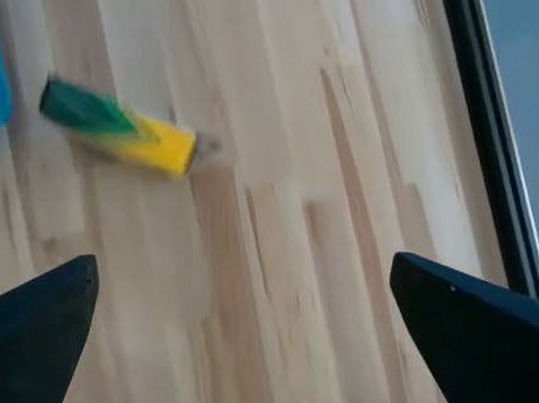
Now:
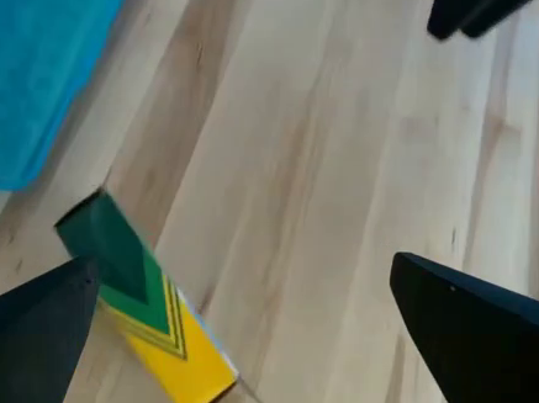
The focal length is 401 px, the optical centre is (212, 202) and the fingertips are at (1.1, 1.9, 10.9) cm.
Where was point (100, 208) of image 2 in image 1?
[58, 88]
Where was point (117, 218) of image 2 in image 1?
[76, 90]
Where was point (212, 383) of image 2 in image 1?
[183, 147]
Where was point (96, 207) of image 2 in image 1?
[54, 88]
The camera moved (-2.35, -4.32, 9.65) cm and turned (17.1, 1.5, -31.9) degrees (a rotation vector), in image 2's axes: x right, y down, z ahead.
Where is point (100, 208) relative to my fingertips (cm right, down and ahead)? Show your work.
Same point in image 1: (58, 88)
Lens distortion: small
With the camera's turn undone = (58, 88) rotated by (-17.1, -1.5, 31.9) degrees = (104, 142)
Disparity in y = 142 - 208 = -66 px
Pixels from centre = 142 - 202 = -60 px
Depth = (focal length * move down - pixels from centre * move ahead) / disparity = (401 * (-4.32) - (-60) * 9.65) / (-66) = (-1732.32 - (-579)) / (-66) = -1153.32 / (-66) = 17.5 cm
Right of the camera = (x - centre x) * depth / focal length = (100 - 212) * 17.5 / 401 = -4.9 cm
Down from the camera = (y - centre y) * depth / focal length = (208 - 202) * 17.5 / 401 = 0.3 cm
From the fingertips = (right, down, depth) - fingertips = (-4.9, 0.3, 17.5) - (1.1, 1.9, 10.9) = (-6.0, -1.6, 6.6) cm
Between the fingers? no
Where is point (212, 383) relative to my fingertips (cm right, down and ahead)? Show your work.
Same point in image 1: (183, 147)
Lens distortion: small
With the camera's turn undone = (183, 147) rotated by (-17.1, -1.5, 31.9) degrees = (174, 251)
Disparity in y = 251 - 383 = -132 px
Pixels from centre = 251 - 202 = 49 px
Depth = (focal length * move down - pixels from centre * move ahead) / disparity = (401 * (-4.32) - 49 * 9.65) / (-132) = (-1732.32 - 472.85) / (-132) = -2205.17 / (-132) = 16.7 cm
Right of the camera = (x - centre x) * depth / focal length = (212 - 212) * 16.7 / 401 = 0.0 cm
Down from the camera = (y - centre y) * depth / focal length = (383 - 202) * 16.7 / 401 = 7.5 cm
From the fingertips = (right, down, depth) - fingertips = (0.0, 7.5, 16.7) - (1.1, 1.9, 10.9) = (-1.1, 5.6, 5.8) cm
Between the fingers? no
